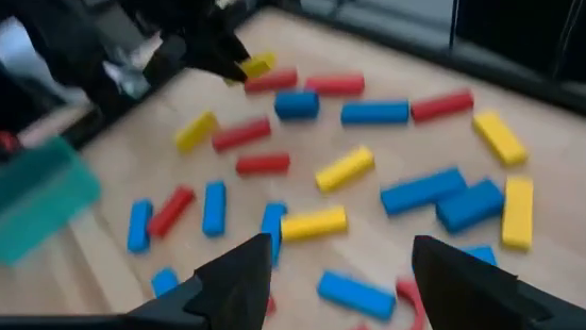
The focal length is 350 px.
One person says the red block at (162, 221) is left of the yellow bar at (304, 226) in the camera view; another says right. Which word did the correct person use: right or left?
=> left
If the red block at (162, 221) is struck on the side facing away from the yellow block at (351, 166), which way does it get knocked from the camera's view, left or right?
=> right
